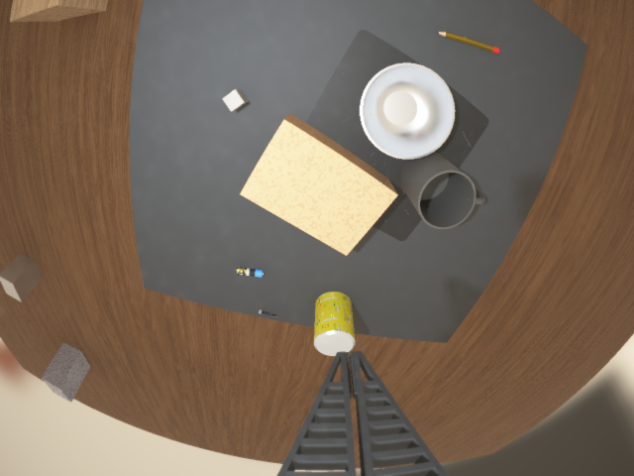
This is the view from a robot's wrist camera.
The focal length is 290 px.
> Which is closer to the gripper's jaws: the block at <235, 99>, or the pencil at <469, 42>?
the block
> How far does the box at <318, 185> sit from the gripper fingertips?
about 28.2 centimetres
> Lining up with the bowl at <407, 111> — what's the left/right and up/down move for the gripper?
11.6 centimetres to the right, 8.6 centimetres up
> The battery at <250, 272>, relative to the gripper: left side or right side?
left
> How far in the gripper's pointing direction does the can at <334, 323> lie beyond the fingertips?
about 26.9 centimetres
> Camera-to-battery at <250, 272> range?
about 53.2 centimetres
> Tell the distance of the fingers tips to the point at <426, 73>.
about 36.2 centimetres
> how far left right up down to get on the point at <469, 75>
21.4 centimetres to the right, 15.5 centimetres up
